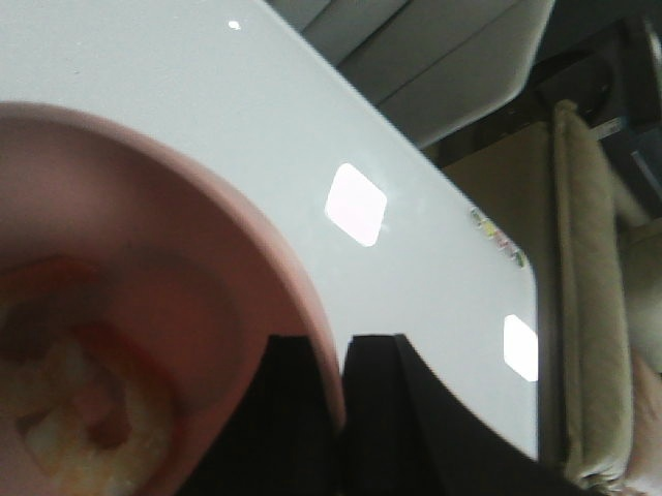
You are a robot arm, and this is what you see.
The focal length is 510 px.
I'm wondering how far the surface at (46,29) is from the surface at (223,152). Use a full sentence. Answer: In the real scene, the surface at (223,152) and the surface at (46,29) are separated by 15.7 centimeters, point to point.
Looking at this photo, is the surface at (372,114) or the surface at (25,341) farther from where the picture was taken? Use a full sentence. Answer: Between the surface at (25,341) and the surface at (372,114), the one that lies farther from the camera is the surface at (372,114).
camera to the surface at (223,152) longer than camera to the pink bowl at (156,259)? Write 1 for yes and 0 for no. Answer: 1
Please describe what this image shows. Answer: The image shows a close view of a pink bowl containing pale and orange curved pieces on a glossy white table, with a dark gripper at the bottom edge and a brownish cushioned seat beyond.
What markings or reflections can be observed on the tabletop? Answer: The glossy tabletop shows bright white reflections and a small strip of multicoloured markings near its edge.
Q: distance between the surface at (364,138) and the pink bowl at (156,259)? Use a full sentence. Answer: The distance from the surface at (364,138) to the pink bowl at (156,259) is 46.5 centimeters.
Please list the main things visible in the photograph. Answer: Pink bowl with contents, white tabletop, black gripper, cushioned seat
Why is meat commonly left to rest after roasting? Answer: Resting allows the juices to redistribute, so that the meat remains moist when it is carved.
